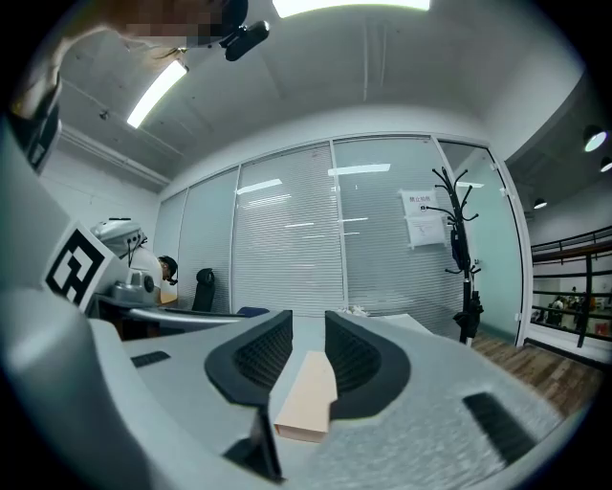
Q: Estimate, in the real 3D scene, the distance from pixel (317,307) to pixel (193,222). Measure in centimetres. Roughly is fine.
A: I get 186 centimetres.
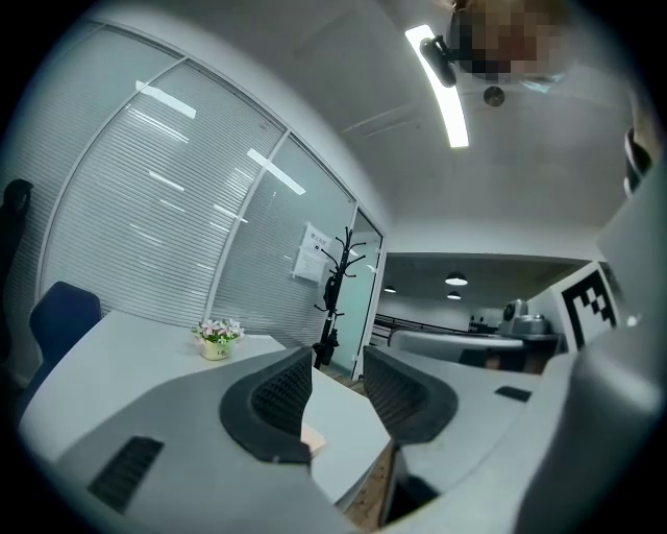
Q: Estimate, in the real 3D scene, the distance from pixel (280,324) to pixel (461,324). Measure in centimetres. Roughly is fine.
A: I get 546 centimetres.
